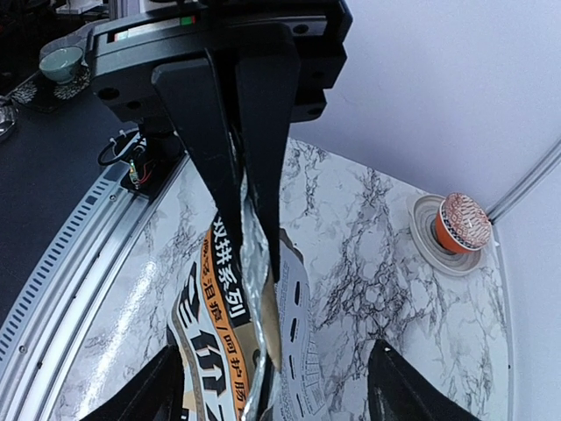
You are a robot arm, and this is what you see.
1. does the spot at (470, 137) exceed 100cm in distance from the camera
No
2. Find a small dish and give the pixel.
(462, 221)
